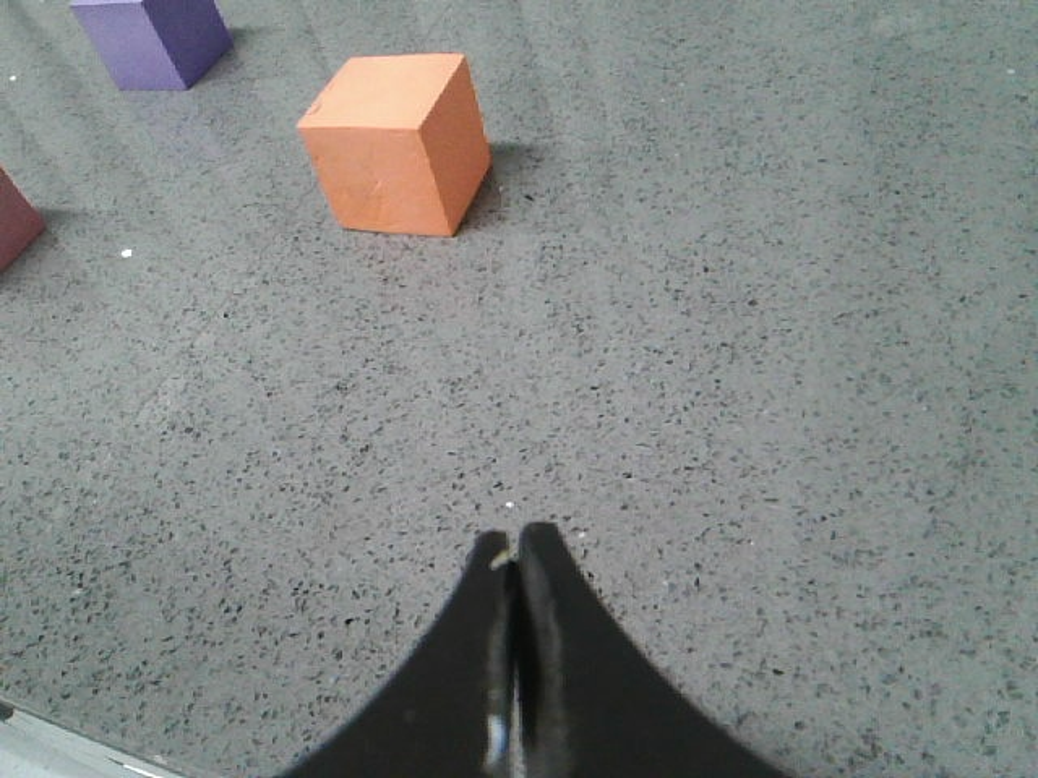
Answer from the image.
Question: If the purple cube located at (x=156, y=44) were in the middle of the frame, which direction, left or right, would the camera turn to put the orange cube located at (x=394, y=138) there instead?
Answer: Right.

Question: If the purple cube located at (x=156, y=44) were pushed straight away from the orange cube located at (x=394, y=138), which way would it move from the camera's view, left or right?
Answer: Left.

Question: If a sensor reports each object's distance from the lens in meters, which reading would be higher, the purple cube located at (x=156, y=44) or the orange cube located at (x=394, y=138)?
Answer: The purple cube.

